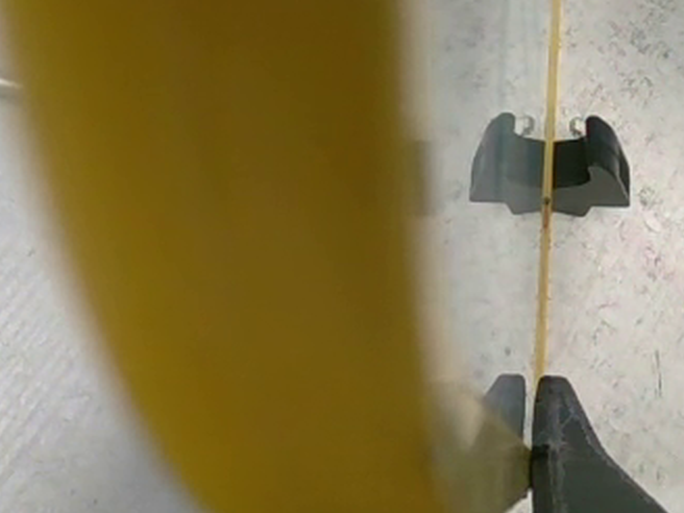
Q: Can you tell how far pixel (664,84) is from the camera?
A: 26 cm
Q: How far back from the lens is pixel (564,49)?
A: 25 cm
Q: How far from pixel (34,247) is pixel (664,84)?
A: 18 cm
Q: How far from the camera would you say pixel (634,23) is?
A: 26 cm
Q: What distance separates pixel (34,247) from the camera?
A: 20 cm
Q: Taking 40 cm as the threshold, is pixel (491,247) beyond it from the camera? (Y/N)
A: N
Q: How much distance lies between pixel (634,23) and pixel (655,351), point to point?
A: 10 cm
Q: What depth would a depth sensor at the camera report for pixel (555,365)?
A: 23 cm
